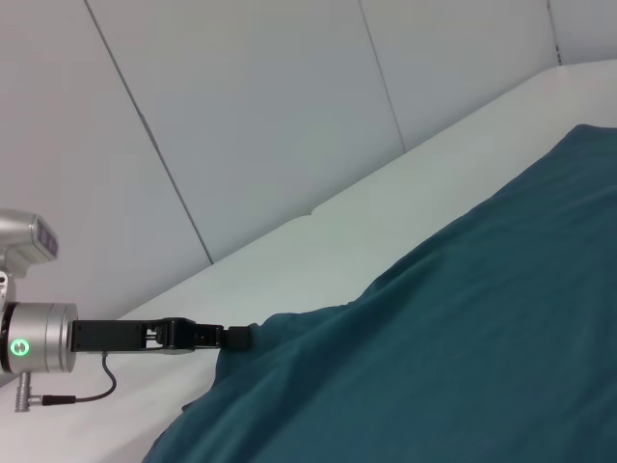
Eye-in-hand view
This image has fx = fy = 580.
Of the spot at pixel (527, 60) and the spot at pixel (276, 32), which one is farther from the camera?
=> spot at pixel (527, 60)
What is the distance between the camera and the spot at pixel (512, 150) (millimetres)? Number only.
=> 798
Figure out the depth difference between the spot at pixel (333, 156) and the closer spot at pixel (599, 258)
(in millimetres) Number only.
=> 446
